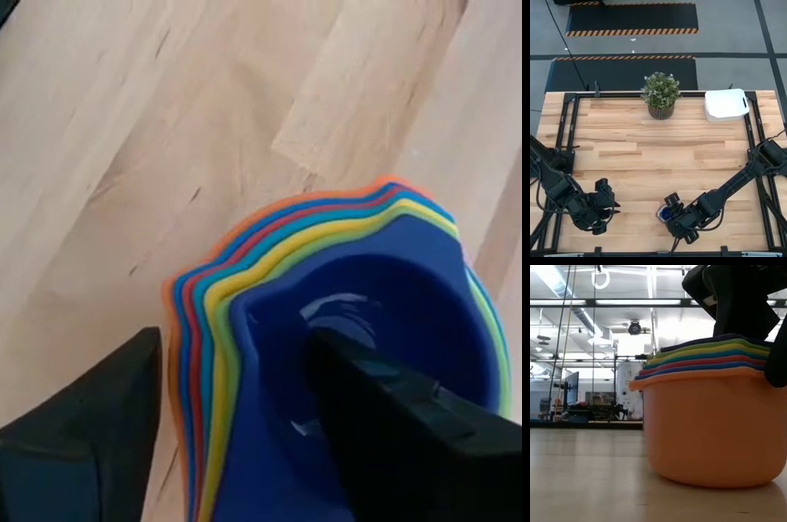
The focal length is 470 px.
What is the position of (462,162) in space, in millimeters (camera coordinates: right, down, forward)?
(79, -39, 199)

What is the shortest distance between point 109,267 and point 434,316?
3.92 inches

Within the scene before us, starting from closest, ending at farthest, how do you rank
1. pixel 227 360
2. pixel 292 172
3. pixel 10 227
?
pixel 227 360, pixel 10 227, pixel 292 172

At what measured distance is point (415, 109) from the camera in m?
0.20

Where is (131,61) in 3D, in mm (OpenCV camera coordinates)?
(-47, -72, 165)

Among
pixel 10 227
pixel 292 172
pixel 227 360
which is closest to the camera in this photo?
pixel 227 360

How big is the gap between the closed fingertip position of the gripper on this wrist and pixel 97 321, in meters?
0.06

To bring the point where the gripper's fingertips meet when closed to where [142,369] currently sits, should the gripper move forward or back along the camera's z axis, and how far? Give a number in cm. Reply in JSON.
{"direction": "back", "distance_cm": 3.0}

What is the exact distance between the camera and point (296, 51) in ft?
0.61

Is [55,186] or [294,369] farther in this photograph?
[55,186]

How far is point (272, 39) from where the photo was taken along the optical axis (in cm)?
18.3

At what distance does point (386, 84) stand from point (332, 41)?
0.090 feet

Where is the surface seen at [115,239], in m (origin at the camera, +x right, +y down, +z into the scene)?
(-0.049, -0.007, 0.155)

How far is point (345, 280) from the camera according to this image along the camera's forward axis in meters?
0.10

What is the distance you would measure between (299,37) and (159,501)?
17.5 centimetres

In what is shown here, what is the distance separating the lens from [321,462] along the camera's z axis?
0.10 metres

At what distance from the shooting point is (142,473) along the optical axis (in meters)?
0.08

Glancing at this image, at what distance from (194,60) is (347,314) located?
11.6cm

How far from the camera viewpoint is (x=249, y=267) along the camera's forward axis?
9.8 centimetres

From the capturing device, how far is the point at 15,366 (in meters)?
0.14

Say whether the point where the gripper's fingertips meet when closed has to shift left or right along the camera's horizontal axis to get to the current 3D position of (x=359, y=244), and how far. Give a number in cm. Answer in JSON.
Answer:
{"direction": "right", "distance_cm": 2.4}

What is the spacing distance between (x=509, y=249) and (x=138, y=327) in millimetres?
148

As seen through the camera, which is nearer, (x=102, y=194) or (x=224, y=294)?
(x=224, y=294)

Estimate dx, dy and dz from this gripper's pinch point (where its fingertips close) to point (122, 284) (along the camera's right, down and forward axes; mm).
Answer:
(-42, -11, 44)

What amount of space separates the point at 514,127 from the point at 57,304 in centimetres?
19.3

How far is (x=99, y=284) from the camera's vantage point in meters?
0.15

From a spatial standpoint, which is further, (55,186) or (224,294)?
(55,186)
